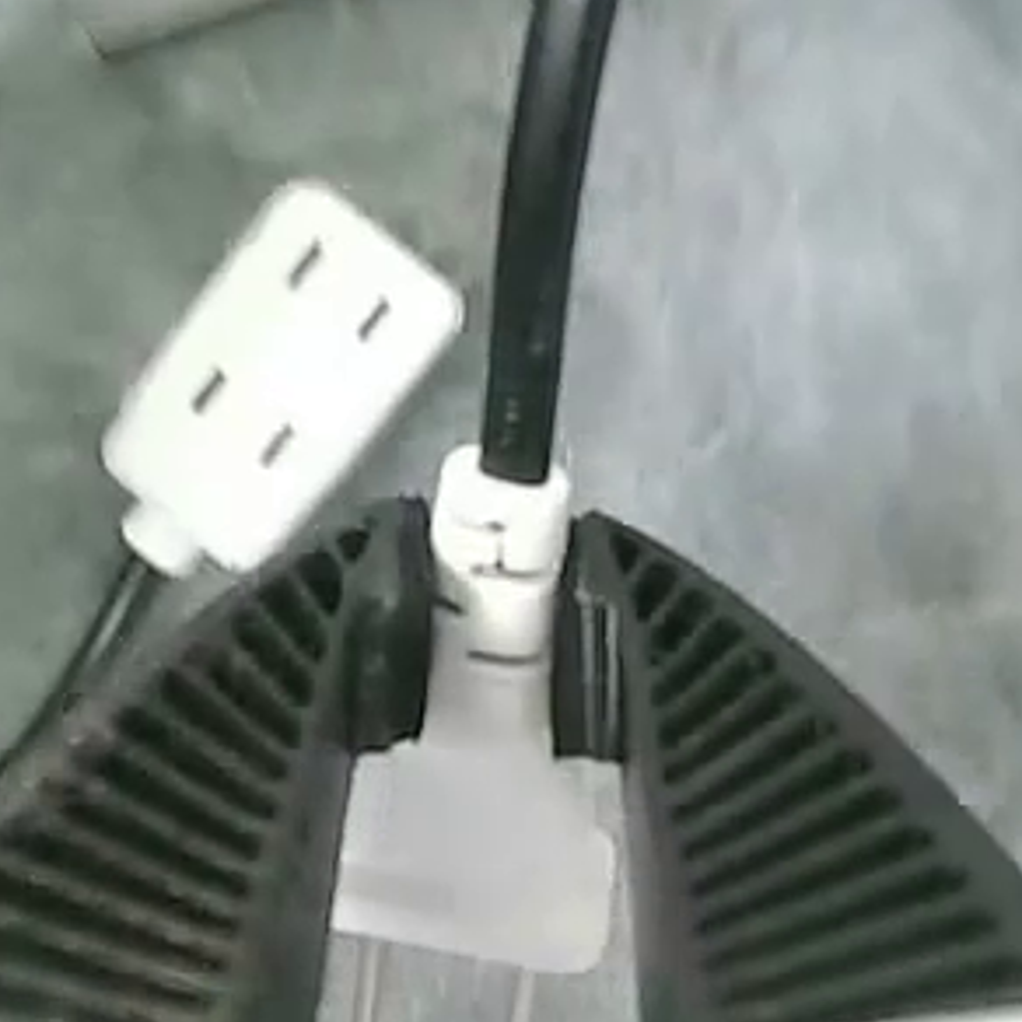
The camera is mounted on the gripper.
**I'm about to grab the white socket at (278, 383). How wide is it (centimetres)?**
3.0 cm

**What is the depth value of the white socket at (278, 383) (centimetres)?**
21.8 cm

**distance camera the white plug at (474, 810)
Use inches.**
5.3 in

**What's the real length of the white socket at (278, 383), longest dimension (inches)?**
2.3 in

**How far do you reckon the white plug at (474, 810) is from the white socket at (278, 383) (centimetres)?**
9.6 cm

